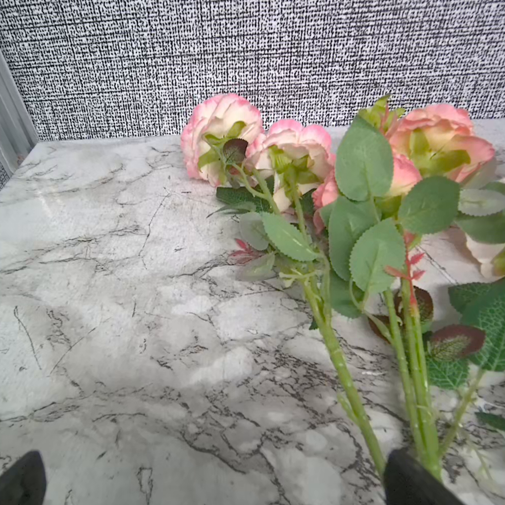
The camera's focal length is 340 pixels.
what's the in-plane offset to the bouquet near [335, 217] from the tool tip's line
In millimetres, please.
Right by 82 mm, up by 21 mm.
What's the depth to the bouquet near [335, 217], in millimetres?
218 mm.
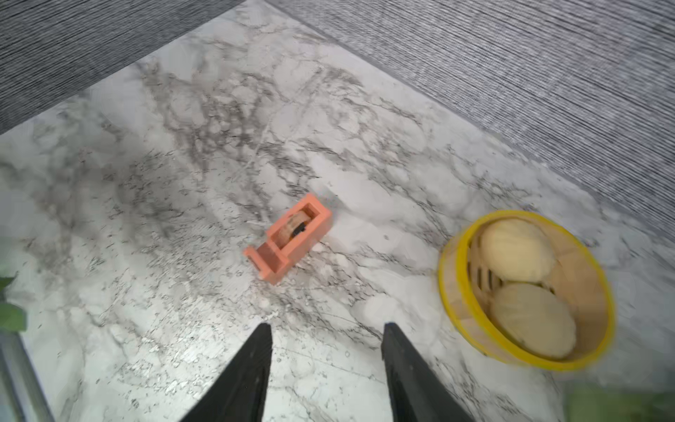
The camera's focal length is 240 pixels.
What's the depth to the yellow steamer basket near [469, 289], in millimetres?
270 mm.
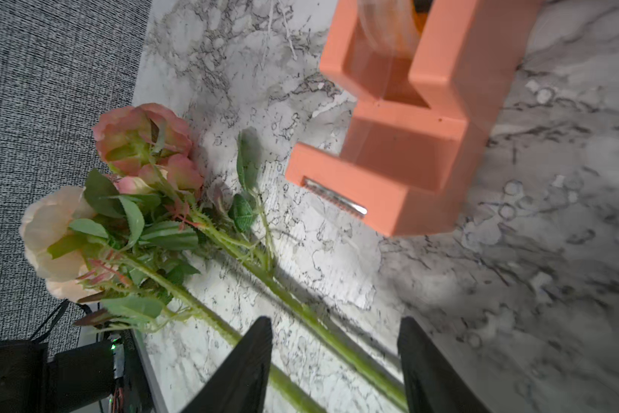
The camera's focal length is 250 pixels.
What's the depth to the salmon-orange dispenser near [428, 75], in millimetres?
59 mm.
